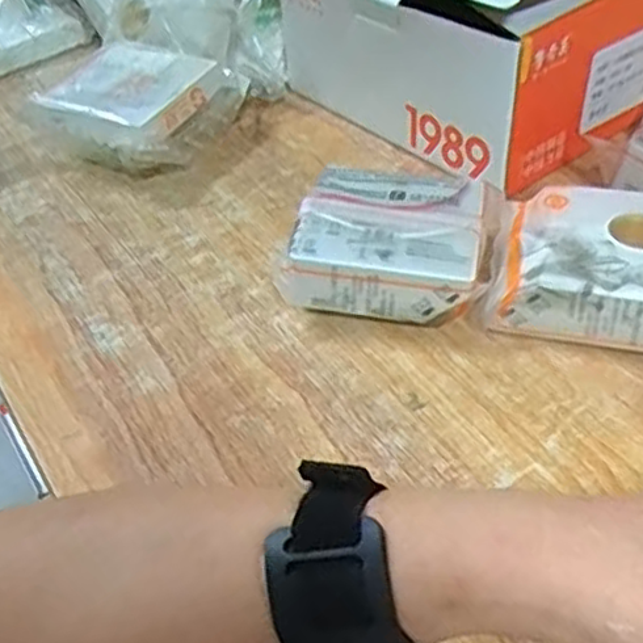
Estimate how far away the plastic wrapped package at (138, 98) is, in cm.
52.8
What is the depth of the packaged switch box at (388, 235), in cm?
40.9
